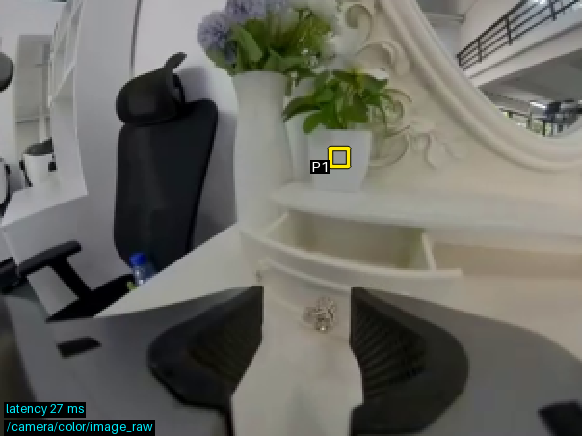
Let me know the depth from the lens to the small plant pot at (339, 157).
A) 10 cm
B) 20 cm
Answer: B
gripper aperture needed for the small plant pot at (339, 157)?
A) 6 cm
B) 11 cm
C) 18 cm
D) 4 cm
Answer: A
